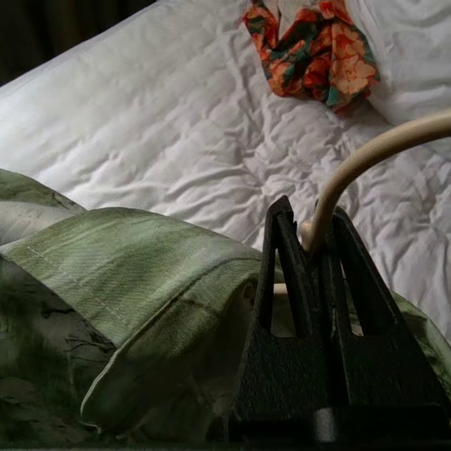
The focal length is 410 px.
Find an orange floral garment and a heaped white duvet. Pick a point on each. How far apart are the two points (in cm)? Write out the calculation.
Orange floral garment: at (319, 64), depth ~ 87.0 cm
Heaped white duvet: at (146, 124), depth ~ 81.5 cm
Difference across the image ~ 38.1 cm
Depth difference = 87.0 - 81.5 = 5.5 cm
Total distance = sqrt(difference across the image**2 + depth difference**2) = sqrt(38.1**2 + 5.5**2) = 38.5 cm
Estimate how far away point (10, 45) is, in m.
1.612
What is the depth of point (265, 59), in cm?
94.3
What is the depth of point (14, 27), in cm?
157.7
